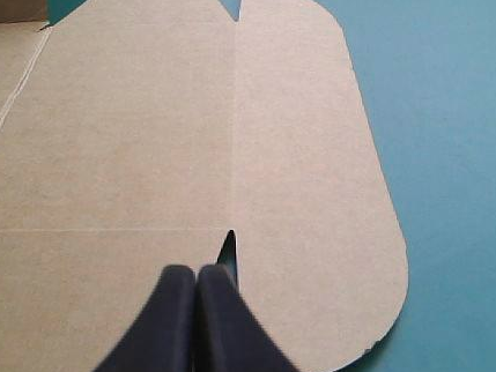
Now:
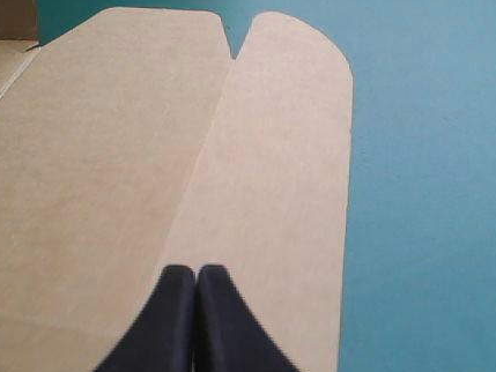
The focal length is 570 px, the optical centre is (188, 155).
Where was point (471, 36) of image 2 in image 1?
[471, 36]
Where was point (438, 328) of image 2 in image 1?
[439, 328]
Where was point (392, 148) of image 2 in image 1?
[392, 148]
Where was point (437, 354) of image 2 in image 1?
[437, 353]
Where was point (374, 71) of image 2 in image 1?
[374, 71]
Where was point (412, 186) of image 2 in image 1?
[412, 186]
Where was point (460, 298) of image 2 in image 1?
[460, 298]
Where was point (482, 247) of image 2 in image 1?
[482, 248]
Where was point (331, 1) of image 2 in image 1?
[331, 2]
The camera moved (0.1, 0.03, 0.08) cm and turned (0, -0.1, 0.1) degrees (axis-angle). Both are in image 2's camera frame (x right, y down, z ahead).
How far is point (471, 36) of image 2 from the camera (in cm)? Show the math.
Match in image 1: (471, 36)
Lens distortion: small
Corrected for the turn = (471, 36) rotated by (0, 0.1, -0.1) degrees = (472, 35)
Shift in x = 472 - 471 = 1 px, too small to triangulate
Depth ≈ 52.6 cm
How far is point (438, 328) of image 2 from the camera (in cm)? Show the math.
Match in image 1: (439, 328)
Lens distortion: small
Corrected for the turn = (439, 328) rotated by (0, 0.1, -0.1) degrees = (440, 328)
Shift in x = 440 - 438 = 2 px, too small to triangulate
Depth ≈ 29.6 cm
